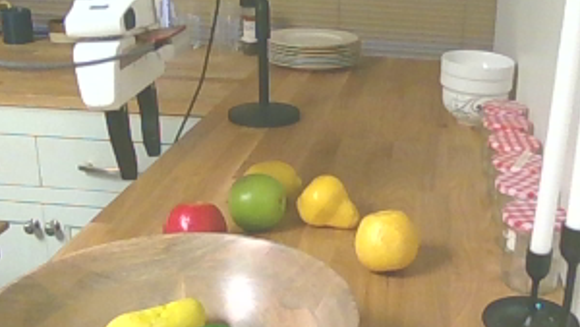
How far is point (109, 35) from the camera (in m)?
0.807
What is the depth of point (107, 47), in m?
0.802
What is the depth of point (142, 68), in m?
0.900
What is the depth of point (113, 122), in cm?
86.0
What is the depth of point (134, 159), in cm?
88.2
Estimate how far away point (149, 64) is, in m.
0.927
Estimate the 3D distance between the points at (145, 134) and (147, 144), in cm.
1.3
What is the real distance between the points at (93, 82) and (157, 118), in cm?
16.7
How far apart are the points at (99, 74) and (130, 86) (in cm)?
5.9
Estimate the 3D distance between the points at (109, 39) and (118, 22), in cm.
2.2
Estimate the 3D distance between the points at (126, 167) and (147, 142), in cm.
8.9
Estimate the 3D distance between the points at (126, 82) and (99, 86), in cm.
4.6
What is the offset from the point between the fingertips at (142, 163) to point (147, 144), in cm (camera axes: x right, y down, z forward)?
-0.3, -2.4, 3.5
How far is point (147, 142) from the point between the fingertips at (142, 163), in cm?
4.3
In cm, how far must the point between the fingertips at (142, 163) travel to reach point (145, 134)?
4.8
